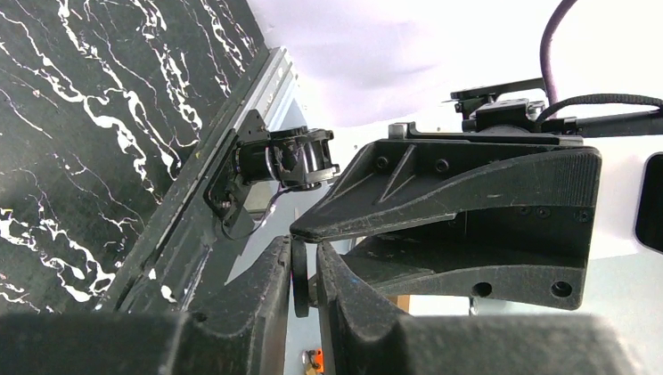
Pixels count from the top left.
Give me the range from the camera to the point at column 92, row 201. Give it in inches. Roughly is fine. -> about 14 inches
Give me the range from the camera to the point at column 133, row 71. Give it in inches. Roughly is fine. -> about 16 inches
Give me the range from the camera to the point at column 660, row 138. Give it in inches. Roughly is fine. -> about 7 inches
